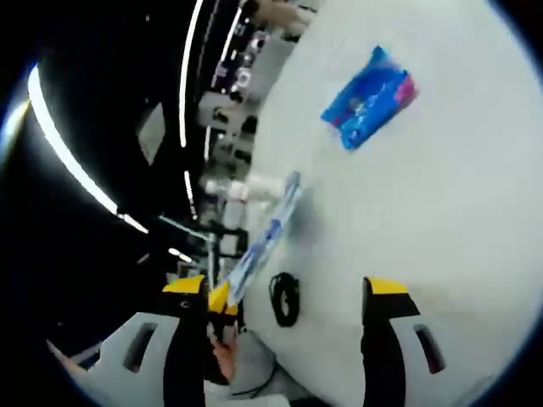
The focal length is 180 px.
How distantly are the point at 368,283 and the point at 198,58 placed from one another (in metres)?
5.463

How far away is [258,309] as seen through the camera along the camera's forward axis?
1.514 feet

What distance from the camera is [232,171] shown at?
4873 millimetres

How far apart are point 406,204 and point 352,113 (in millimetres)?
135

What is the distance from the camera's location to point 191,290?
0.264 feet

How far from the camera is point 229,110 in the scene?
3.007m

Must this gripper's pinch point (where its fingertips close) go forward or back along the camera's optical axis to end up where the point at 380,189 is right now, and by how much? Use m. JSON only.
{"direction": "forward", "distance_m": 0.032}

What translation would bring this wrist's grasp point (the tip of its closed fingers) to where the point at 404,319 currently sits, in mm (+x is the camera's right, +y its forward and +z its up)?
(42, -76, 2)

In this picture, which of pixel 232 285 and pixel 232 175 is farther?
pixel 232 175

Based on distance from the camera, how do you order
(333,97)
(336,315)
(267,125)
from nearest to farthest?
(336,315), (333,97), (267,125)

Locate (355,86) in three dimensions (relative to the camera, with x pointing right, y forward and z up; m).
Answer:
(0.089, 0.174, 0.136)

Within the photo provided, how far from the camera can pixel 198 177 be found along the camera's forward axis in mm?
4707

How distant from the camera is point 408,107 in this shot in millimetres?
129

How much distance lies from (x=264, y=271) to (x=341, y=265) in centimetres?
31.2

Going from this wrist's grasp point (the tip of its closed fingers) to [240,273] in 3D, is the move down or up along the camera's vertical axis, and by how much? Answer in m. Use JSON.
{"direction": "down", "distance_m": 0.041}

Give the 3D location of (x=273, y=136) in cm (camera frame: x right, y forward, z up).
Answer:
(-2.8, 61.5, 22.1)

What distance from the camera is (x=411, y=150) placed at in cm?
12.7

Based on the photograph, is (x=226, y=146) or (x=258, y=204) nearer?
(x=258, y=204)

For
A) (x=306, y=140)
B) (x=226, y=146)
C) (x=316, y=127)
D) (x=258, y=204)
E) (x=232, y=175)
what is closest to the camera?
(x=316, y=127)

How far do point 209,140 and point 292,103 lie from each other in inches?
177.45

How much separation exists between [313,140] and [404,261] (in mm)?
260

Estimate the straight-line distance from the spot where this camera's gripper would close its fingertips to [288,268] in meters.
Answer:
0.207

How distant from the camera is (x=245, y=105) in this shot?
269.9 centimetres

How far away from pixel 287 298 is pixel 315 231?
0.124 m

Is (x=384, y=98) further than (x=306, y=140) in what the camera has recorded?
No

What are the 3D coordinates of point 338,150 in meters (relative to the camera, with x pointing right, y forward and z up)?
(0.080, 0.238, 0.067)

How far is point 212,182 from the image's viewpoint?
1.467 feet
